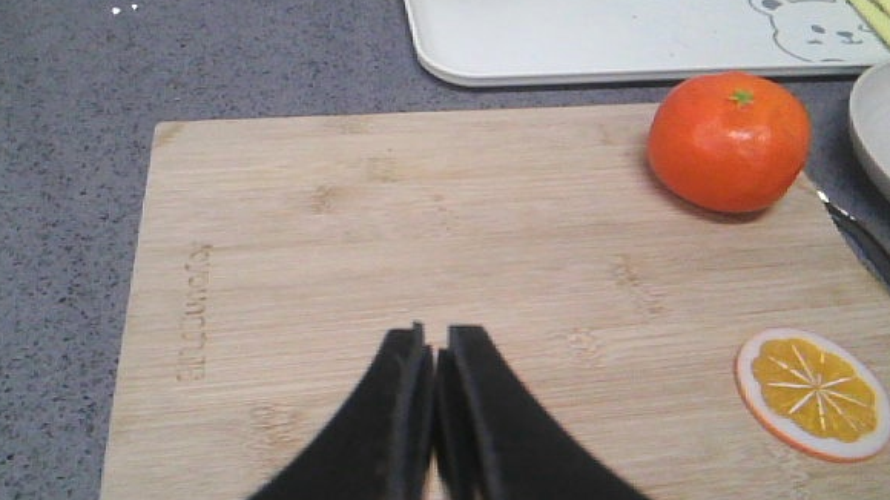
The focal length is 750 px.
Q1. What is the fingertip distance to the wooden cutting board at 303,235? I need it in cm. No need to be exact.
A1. The gap is 23 centimeters.

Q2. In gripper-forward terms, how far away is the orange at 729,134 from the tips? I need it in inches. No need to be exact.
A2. About 9 inches.

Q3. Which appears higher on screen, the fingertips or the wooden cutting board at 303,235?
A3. The wooden cutting board at 303,235 is higher in the image.

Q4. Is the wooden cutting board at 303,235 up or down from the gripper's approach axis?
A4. It's down.

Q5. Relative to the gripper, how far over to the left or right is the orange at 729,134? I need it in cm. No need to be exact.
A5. Just about 13 centimeters right.

